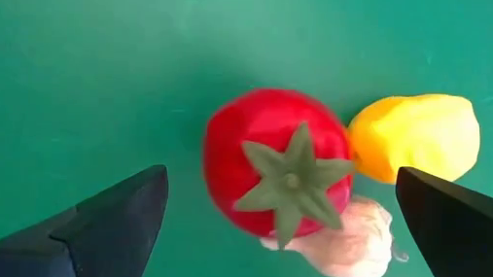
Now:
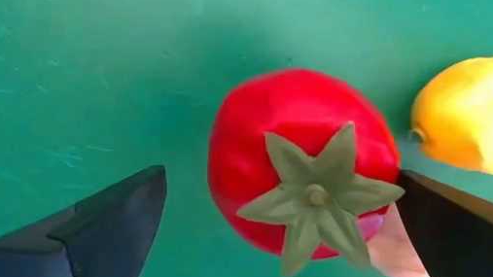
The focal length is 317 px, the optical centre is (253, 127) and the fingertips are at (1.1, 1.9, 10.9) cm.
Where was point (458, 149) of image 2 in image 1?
[376, 162]
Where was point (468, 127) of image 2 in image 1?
[382, 145]
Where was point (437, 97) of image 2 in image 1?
[364, 123]
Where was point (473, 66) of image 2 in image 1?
[391, 102]
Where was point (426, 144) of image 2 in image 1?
[354, 160]
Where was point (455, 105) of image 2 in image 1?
[376, 129]
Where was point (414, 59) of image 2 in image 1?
[352, 92]
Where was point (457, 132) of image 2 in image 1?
[376, 148]
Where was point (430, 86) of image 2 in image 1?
[361, 115]
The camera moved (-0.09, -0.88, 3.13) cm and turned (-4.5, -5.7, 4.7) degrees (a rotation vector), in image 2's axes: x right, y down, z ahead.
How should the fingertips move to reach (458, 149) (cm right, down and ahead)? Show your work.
Same point in image 1: (376, 162)
Lens distortion: small
With the camera's turn undone = (376, 162) rotated by (4.5, 5.7, -4.7) degrees = (415, 126)
Disparity in x = 415 − 458 = -43 px
Pixels from centre = 415 − 253 = 162 px
Depth = (focal length × move right − pixels from centre × move ahead) ÷ disparity = (317 × (-0.09) − 162 × 3.13) ÷ (-43) = (-28.53 − 507.06) ÷ (-43) = -535.59 ÷ (-43) = 12.5 cm
Right of the camera = (x − centre x) × depth ÷ focal length = (458 − 253) × 12.5 ÷ 317 = 8.1 cm
Down from the camera = (y − centre y) × depth ÷ focal length = (149 − 127) × 12.5 ÷ 317 = 0.9 cm
From the fingertips = (right, down, depth) − fingertips = (8.1, 0.9, 12.5) − (1.1, 1.9, 10.9) = (7.0, -1.0, 1.6) cm
Between the fingers? no
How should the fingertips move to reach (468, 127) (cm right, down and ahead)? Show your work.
Same point in image 1: (382, 145)
Lens distortion: small
With the camera's turn undone = (382, 145) rotated by (4.5, 5.7, -4.7) degrees = (420, 108)
Disparity in x = 420 − 468 = -48 px
Pixels from centre = 420 − 253 = 167 px
Depth = (focal length × move right − pixels from centre × move ahead) ÷ disparity = (317 × (-0.09) − 167 × 3.13) ÷ (-48) = (-28.53 − 522.71) ÷ (-48) = -551.24 ÷ (-48) = 11.5 cm
Right of the camera = (x − centre x) × depth ÷ focal length = (468 − 253) × 11.5 ÷ 317 = 7.8 cm
Down from the camera = (y − centre y) × depth ÷ focal length = (127 − 127) × 11.5 ÷ 317 = 0.0 cm
From the fingertips = (right, down, depth) − fingertips = (7.8, 0.0, 11.5) − (1.1, 1.9, 10.9) = (6.7, -1.9, 0.6) cm
Between the fingers? no
